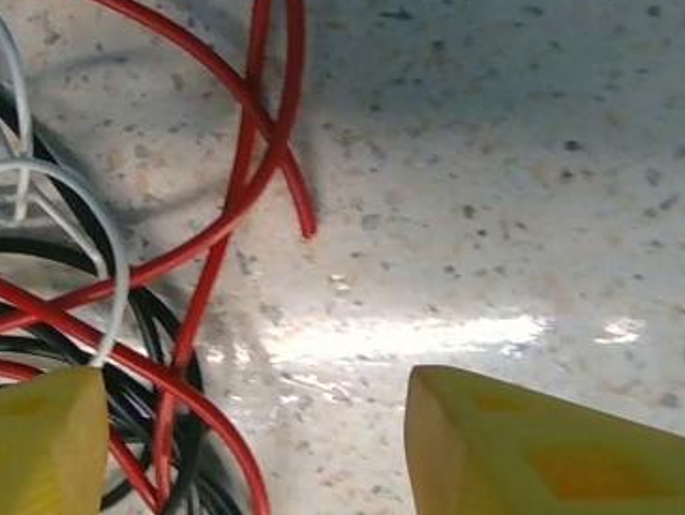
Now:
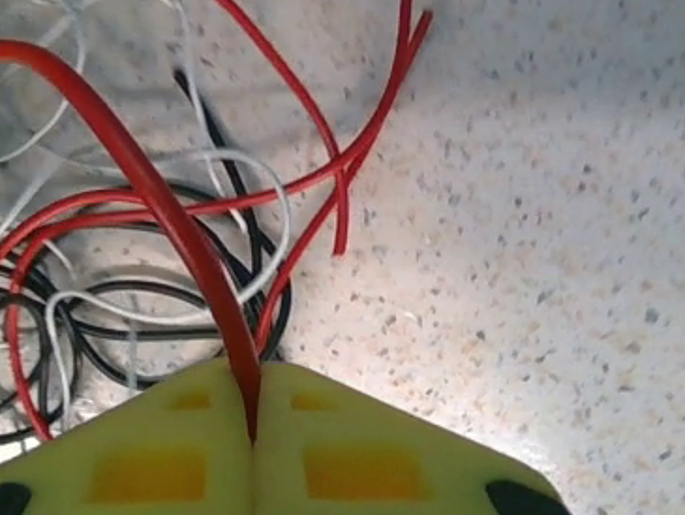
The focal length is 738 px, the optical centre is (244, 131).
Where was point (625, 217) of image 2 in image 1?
[640, 211]
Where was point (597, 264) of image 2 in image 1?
[602, 287]
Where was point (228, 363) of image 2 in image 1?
on the gripper
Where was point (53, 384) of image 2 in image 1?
out of view
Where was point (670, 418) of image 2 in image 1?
out of view
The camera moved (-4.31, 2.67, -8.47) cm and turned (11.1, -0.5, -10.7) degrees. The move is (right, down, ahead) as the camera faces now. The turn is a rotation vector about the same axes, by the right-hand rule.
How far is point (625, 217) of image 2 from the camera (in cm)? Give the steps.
In image 1: (640, 211)
Lens distortion: small
Without the rotation = (640, 211) rotated by (-11.1, 0.5, 10.7) degrees = (632, 439)
Shift in y = 439 - 217 = 222 px
Pixels from centre = 439 - 131 = 308 px
Depth = (focal length * move down - pixels from centre * move ahead) / shift = (738 * 2.67 - 308 * (-8.47)) / 222 = (1970.46 - (-2608.76)) / 222 = 4579.22 / 222 = 20.6 cm
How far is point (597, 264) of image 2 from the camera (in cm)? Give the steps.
In image 1: (602, 287)
Lens distortion: small
Without the rotation = (602, 287) rotated by (-11.1, 0.5, 10.7) degrees = (584, 517)
Shift in y = 517 - 264 = 253 px
Pixels from centre = 517 - 131 = 386 px
Depth = (focal length * move down - pixels from centre * move ahead) / shift = (738 * 2.67 - 386 * (-8.47)) / 253 = (1970.46 - (-3269.42)) / 253 = 5239.88 / 253 = 20.7 cm
